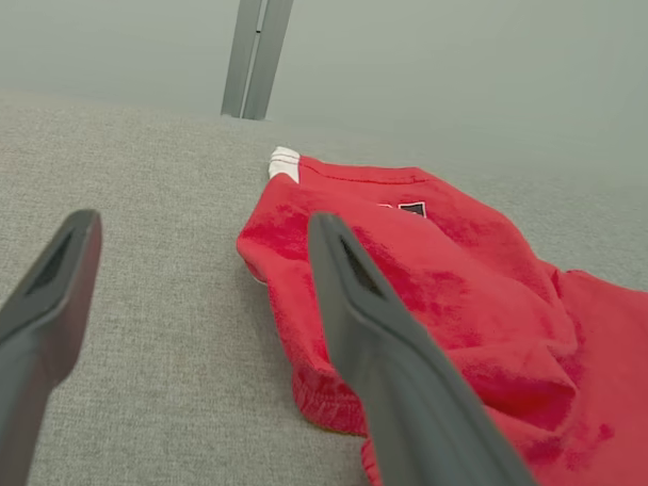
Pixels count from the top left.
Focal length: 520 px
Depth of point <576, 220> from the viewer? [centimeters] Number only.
46.8
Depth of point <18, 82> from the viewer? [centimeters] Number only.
69.7
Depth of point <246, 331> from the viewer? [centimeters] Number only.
26.1
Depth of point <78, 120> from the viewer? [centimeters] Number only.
39.7
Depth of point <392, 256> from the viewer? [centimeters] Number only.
26.5
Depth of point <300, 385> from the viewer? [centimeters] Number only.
22.9
